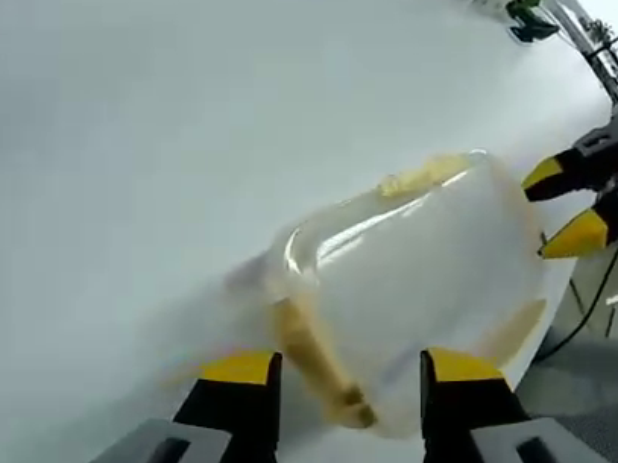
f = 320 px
**Question:** Point (392, 378) and point (220, 345): which is further from the camera?
**Answer:** point (392, 378)

**Question:** camera to point (242, 340) longer than camera to point (271, 207)? True or false?
**Answer:** false

**Question:** Compare the depth of point (608, 299) and point (541, 113); which is closer to the camera?
**Answer:** point (541, 113)

**Question:** Find the depth of point (179, 403). No need to be exact.
**Answer:** 15 cm

